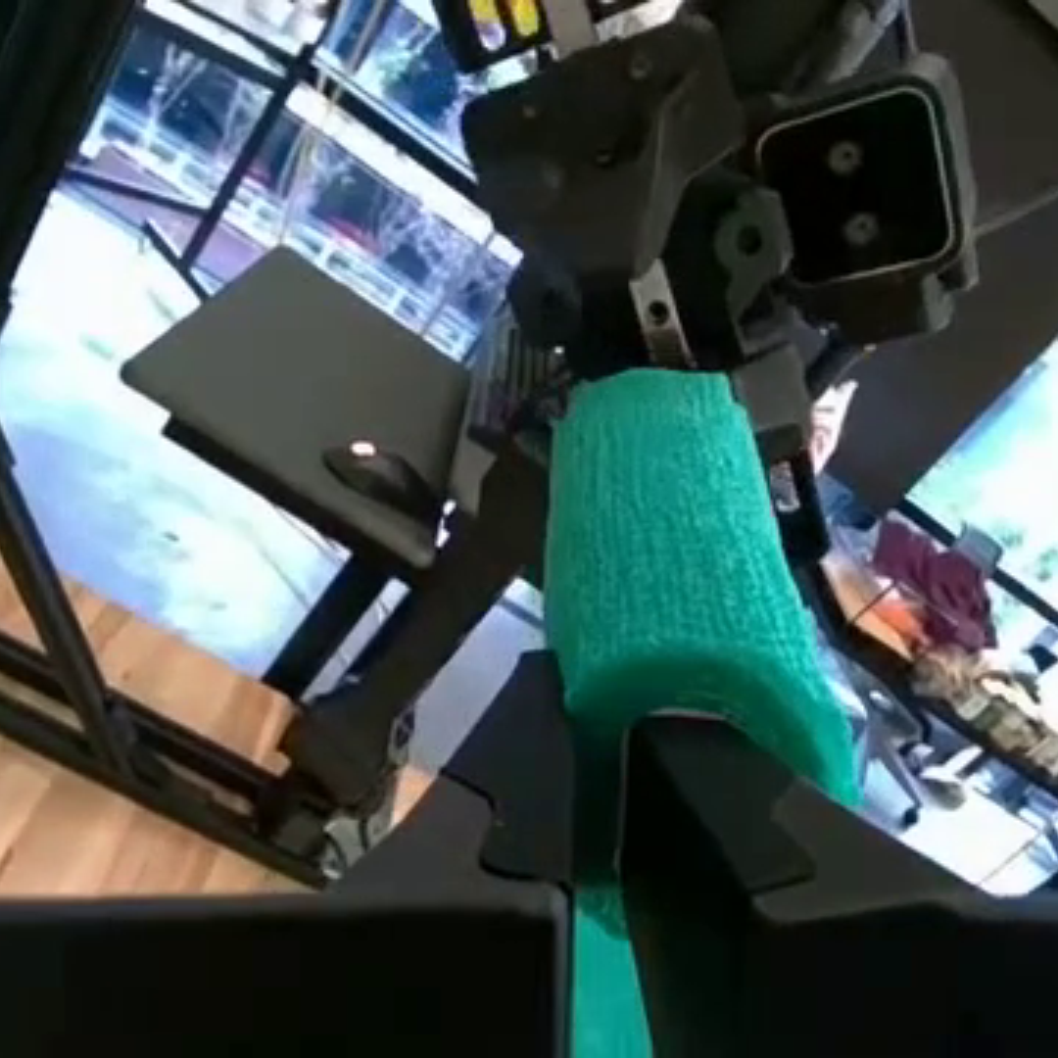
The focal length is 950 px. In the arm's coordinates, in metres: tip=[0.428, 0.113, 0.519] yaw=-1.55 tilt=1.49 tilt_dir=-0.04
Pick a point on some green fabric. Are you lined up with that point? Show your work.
Green fabric: at (680, 633)
Going straight down, the gripper lands at: (597, 693)
Error right in the image ≈ -0.003 m
Error up in the image ≈ -0.011 m (measured in the arm's xy plane; from this camera angle, the point appears above the landing spot)
Image right, in the arm's axes = (cos(yaw), sin(yaw)) = (cos(-1.55), sin(-1.55)) = (0.021, -1.000)
Image up, in the arm's axes = (-sin(yaw), cos(yaw)) = (1.000, 0.021)
Move = error right × image right + error up × image up = -0.003 × (0.021, -1.000) + (-0.011) × (1.000, 0.021) = (-0.011, 0.003) m
New position = tip + move = (0.428, 0.113) + (-0.011, 0.003) = (0.417, 0.116) m
Length of the move = √((-0.011)² + 0.003²) = 0.011 m
Lined up (within 0.02 m)? 0.011 < 0.02, so yes
